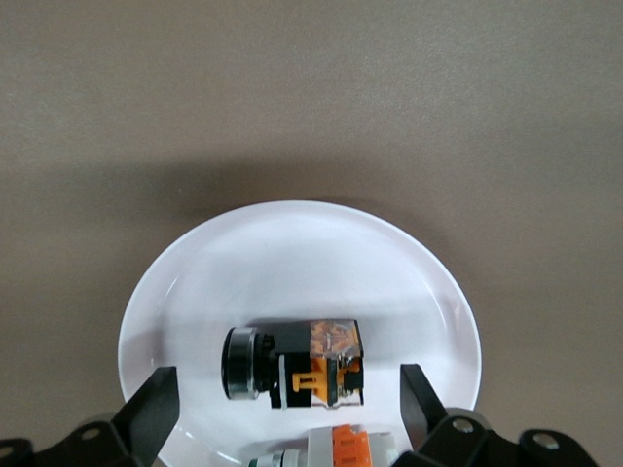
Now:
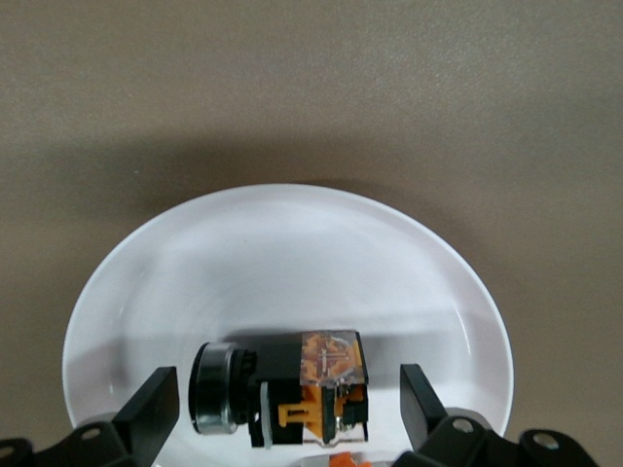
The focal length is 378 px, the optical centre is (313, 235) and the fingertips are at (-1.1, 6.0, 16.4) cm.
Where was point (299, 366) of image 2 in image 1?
[309, 344]
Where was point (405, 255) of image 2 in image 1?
[394, 257]
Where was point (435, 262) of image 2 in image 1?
[418, 262]
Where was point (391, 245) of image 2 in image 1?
[382, 249]
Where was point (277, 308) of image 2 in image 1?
[291, 300]
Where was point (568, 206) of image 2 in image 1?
[524, 218]
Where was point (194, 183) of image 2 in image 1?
[225, 199]
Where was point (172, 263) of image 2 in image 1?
[206, 264]
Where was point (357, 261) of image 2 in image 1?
[355, 261]
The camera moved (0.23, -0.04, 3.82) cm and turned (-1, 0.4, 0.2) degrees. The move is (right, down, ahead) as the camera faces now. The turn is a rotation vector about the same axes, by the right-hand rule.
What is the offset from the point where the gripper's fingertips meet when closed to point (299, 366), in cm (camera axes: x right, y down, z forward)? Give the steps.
Same point in image 1: (309, 344)
Lens distortion: small
With the camera's turn undone = (309, 344) rotated by (1, -0.4, -0.2) degrees = (307, 337)
Disparity in y = 337 − 366 = -29 px
Pixels from centre = 337 − 235 = 102 px
Depth = (focal length × move down − pixels from centre × move ahead) / disparity = (378 × (-0.04) − 102 × 3.82) / (-29) = (-15.12 − 389.64) / (-29) = -404.76 / (-29) = 14.0 cm
Right of the camera = (x − centre x) × depth / focal length = (299 − 313) × 14.0 / 378 = -0.5 cm
Down from the camera = (y − centre y) × depth / focal length = (366 − 235) × 14.0 / 378 = 4.9 cm
From the fingertips = (right, down, depth) − fingertips = (-0.5, 4.9, 14.0) − (-1.1, 6.0, 16.4) = (0.6, -1.1, -2.4) cm
Between the fingers? maybe
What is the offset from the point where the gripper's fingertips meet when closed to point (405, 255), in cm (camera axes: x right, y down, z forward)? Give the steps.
Same point in image 1: (394, 257)
Lens distortion: small
With the camera's turn undone = (394, 257) rotated by (1, -0.4, -0.2) degrees = (391, 250)
Disparity in x = 391 − 405 = -14 px
Pixels from centre = 391 − 313 = 78 px
Depth = (focal length × move right − pixels from centre × move ahead) / disparity = (378 × 0.23 − 78 × 3.82) / (-14) = (86.94 − 297.96) / (-14) = -211.02 / (-14) = 15.1 cm
Right of the camera = (x − centre x) × depth / focal length = (405 − 313) × 15.1 / 378 = 3.7 cm
Down from the camera = (y − centre y) × depth / focal length = (255 − 235) × 15.1 / 378 = 0.8 cm
From the fingertips = (right, down, depth) − fingertips = (3.7, 0.8, 15.1) − (-1.1, 6.0, 16.4) = (4.8, -5.2, -1.3) cm
Between the fingers? no
